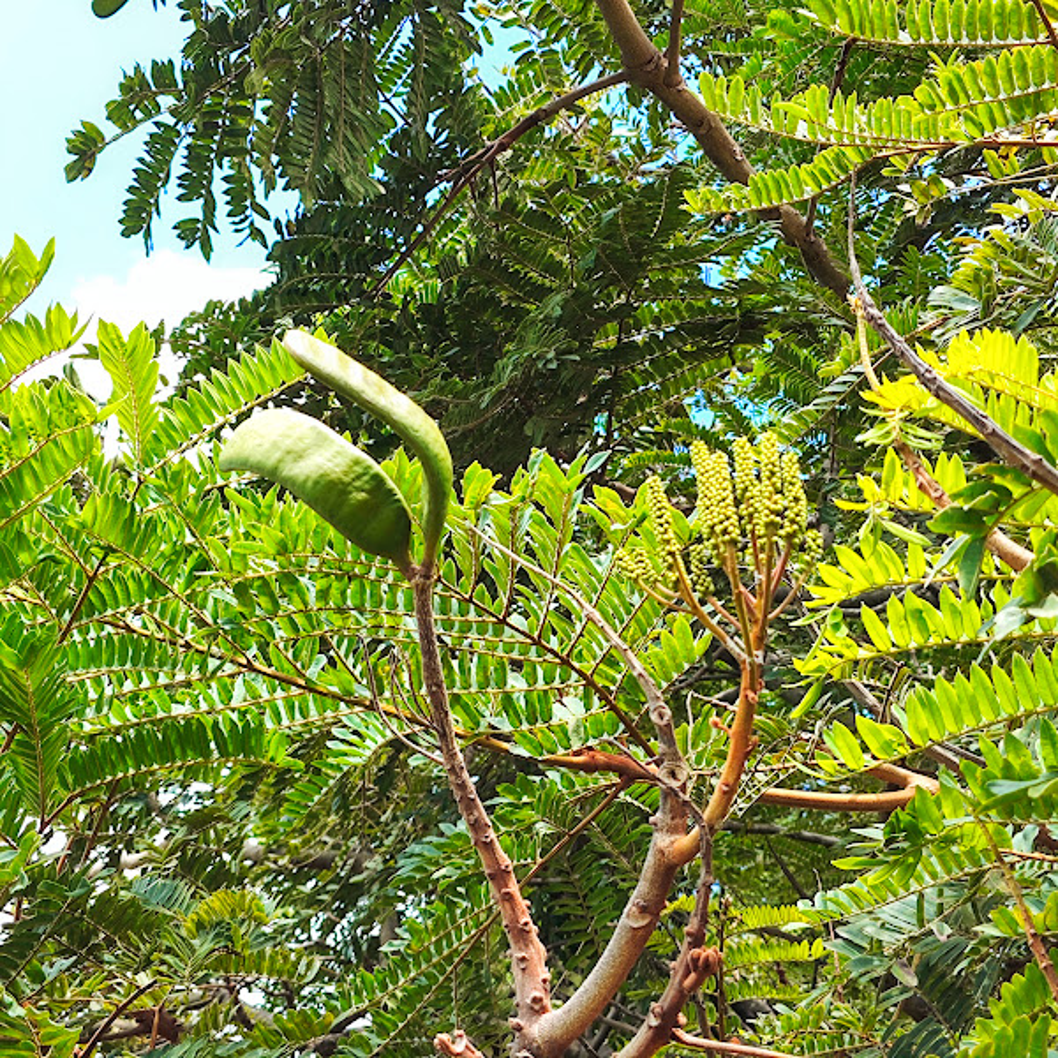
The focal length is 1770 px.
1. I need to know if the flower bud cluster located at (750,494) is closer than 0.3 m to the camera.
No.
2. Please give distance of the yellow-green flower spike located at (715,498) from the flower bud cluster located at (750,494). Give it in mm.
Approximately 17 mm.
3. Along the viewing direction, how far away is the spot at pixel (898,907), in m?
Approximately 1.054 m.
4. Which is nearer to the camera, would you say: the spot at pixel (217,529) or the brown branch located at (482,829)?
The brown branch located at (482,829).
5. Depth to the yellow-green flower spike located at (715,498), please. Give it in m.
Approximately 0.840 m.
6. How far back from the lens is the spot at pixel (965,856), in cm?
Approximately 98.3 cm.
